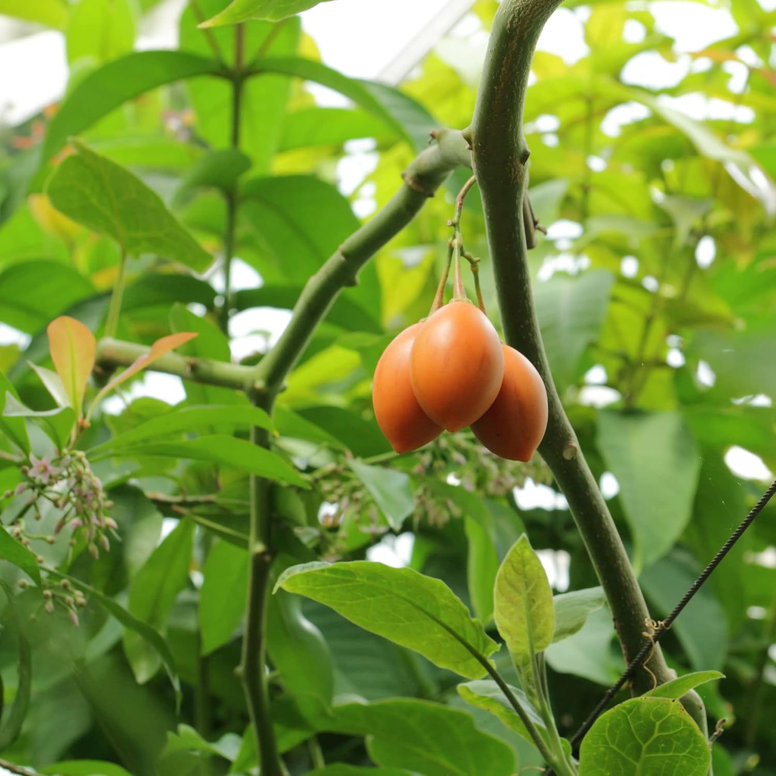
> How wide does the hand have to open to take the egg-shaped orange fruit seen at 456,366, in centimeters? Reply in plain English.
The egg-shaped orange fruit seen at 456,366 has a width of 3.7 cm.
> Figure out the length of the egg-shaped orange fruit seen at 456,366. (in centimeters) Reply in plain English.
The actual length of the egg-shaped orange fruit seen at 456,366 is close to 5.2 cm.
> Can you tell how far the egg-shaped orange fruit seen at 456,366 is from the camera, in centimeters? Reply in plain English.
The egg-shaped orange fruit seen at 456,366 lies at roughly 52.4 cm from the camera.
